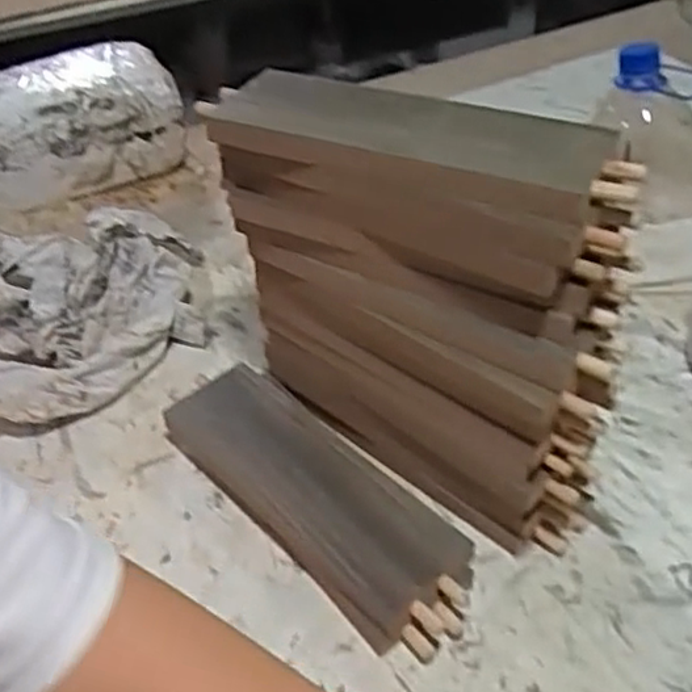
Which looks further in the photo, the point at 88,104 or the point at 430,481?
the point at 88,104

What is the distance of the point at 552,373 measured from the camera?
1.359ft

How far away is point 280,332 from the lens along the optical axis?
55.1cm

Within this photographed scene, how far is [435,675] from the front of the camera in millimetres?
439

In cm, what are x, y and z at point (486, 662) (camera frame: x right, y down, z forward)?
(7.2, 16.2, 44.3)

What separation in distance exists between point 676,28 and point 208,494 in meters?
0.856

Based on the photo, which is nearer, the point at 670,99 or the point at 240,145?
the point at 240,145

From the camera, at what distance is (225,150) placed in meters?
0.472

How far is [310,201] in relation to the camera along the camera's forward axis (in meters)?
0.453

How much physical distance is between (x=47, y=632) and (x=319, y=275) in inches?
9.82

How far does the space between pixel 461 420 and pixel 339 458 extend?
0.273ft

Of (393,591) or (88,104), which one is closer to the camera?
(393,591)

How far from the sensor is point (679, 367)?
586 mm

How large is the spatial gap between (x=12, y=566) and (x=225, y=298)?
1.330 feet

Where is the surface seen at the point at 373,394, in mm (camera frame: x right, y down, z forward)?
(17, 29, 512)

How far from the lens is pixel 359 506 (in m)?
0.476

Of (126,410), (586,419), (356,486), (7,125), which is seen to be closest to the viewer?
(586,419)

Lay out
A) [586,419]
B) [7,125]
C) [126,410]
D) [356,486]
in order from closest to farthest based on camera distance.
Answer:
[586,419], [356,486], [126,410], [7,125]

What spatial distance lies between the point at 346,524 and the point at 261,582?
63mm

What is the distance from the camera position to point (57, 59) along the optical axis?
83.9 centimetres

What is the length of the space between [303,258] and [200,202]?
1.285 ft

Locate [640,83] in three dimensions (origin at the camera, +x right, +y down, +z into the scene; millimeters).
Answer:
(226, -202, 649)

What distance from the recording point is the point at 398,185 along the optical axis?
0.411m
